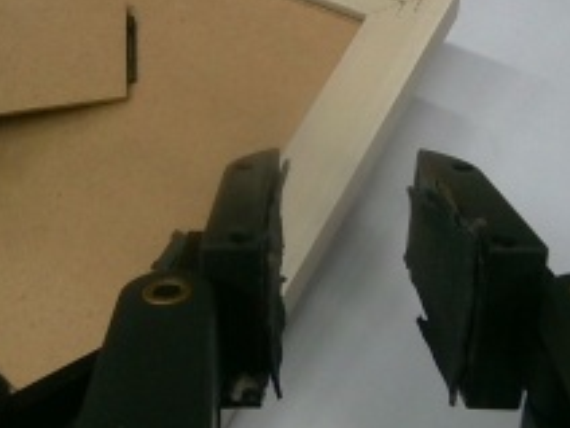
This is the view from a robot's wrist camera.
- Camera distance of the surface at 348,68? Report lengths in mm. Number only.
= 184
- which one is more distant the surface at 318,168 or the surface at 568,337
= surface at 318,168
- the depth at the surface at 92,292? Report lengths in mm. Number only.
= 179
- Work out how far the surface at 348,68 is from the surface at 92,292. Report lengths in mm. Number only.
= 105
